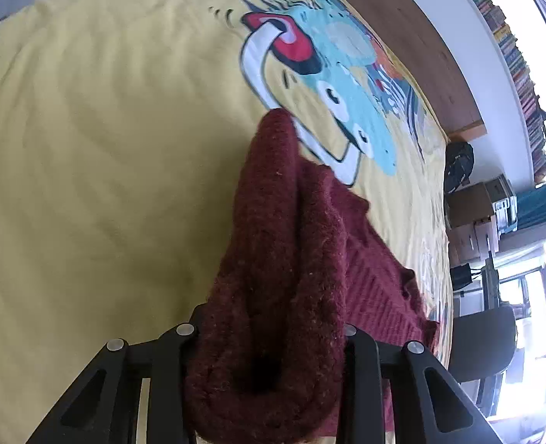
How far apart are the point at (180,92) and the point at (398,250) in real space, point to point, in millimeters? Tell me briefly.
Estimated: 413 mm.

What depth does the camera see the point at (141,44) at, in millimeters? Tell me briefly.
Depth: 170 mm.

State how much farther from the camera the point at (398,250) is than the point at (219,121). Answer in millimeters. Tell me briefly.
178 mm, approximately.

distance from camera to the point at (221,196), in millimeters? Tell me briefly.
Roughly 187 mm from the viewpoint.

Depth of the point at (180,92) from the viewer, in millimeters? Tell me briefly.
Looks like 190 mm.

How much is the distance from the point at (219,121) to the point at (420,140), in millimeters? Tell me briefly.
Looks like 1075 mm.

